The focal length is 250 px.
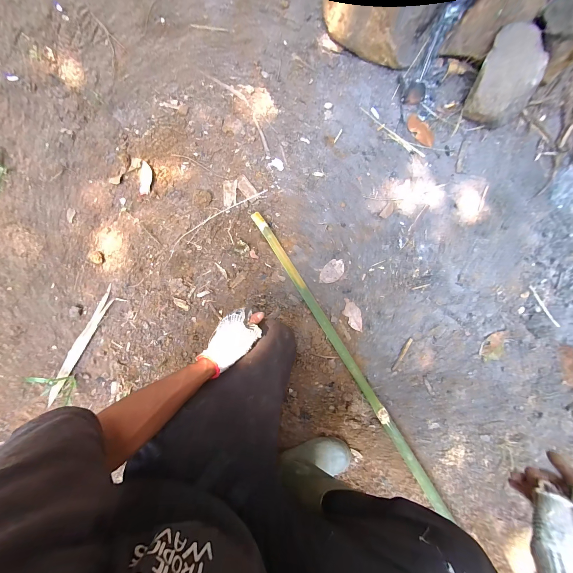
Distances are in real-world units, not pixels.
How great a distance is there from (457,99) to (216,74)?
69.9 cm

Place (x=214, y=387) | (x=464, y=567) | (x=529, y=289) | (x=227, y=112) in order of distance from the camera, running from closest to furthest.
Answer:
(x=464, y=567), (x=214, y=387), (x=227, y=112), (x=529, y=289)

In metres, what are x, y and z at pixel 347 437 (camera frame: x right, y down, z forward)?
(0.163, 0.403, 0.681)

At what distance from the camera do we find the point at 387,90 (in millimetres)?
746

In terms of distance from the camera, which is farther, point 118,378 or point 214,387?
point 118,378

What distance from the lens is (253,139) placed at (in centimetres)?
68.0

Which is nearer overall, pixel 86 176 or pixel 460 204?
pixel 86 176

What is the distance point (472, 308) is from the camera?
0.715 metres

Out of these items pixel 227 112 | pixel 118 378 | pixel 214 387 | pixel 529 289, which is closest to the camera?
pixel 214 387

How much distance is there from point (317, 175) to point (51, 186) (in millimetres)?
686

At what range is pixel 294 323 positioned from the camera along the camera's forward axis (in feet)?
2.150

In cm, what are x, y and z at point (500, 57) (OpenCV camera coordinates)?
(53.5, -57.2, 63.6)

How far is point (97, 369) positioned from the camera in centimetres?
62.1

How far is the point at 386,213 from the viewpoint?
2.316 ft

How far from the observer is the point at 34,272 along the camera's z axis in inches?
24.75

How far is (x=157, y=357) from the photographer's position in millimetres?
628

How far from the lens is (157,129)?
2.185 feet

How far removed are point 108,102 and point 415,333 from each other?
101.0cm

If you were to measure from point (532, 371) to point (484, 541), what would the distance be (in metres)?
0.459

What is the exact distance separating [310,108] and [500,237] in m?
0.658

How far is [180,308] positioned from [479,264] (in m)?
0.828

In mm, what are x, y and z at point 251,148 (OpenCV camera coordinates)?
(-93, -367, 679)

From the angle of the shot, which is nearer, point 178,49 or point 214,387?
point 214,387
